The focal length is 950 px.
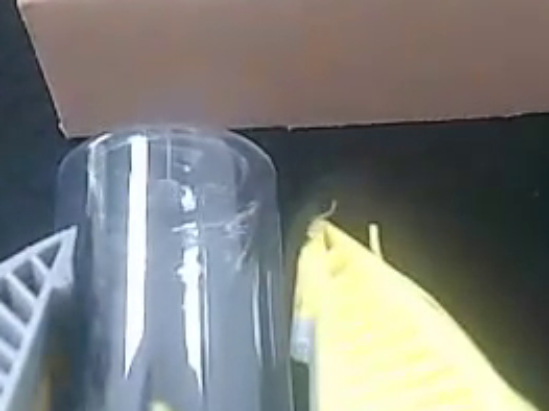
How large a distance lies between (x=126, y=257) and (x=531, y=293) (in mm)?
97

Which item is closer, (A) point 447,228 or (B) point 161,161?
(B) point 161,161

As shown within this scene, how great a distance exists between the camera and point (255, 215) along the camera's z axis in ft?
0.45

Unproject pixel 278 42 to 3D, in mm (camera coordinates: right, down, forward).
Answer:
(1, -31, 180)

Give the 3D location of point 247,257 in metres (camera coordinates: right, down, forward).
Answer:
(-0.004, 0.007, 0.132)

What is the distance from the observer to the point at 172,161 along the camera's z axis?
5.33 inches

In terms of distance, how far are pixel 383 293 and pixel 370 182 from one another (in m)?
0.09

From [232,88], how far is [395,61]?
3.3 centimetres

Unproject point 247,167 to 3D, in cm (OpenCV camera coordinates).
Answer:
(-0.4, -0.5, 13.9)

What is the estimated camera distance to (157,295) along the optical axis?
126 mm

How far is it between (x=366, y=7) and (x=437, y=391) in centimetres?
8.9

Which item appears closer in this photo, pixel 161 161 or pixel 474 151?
pixel 161 161

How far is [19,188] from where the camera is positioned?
20.6cm

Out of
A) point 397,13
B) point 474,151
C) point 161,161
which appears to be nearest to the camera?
point 161,161

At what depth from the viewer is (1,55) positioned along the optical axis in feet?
0.73

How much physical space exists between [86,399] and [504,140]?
0.12 metres

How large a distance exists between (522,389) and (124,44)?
0.322 feet

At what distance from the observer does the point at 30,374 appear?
10.6cm

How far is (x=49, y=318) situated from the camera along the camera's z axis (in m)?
0.12

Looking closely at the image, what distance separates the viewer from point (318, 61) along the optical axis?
0.19 metres

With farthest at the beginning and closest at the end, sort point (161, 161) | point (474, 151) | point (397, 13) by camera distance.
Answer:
1. point (474, 151)
2. point (397, 13)
3. point (161, 161)

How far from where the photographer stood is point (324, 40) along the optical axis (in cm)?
18.1
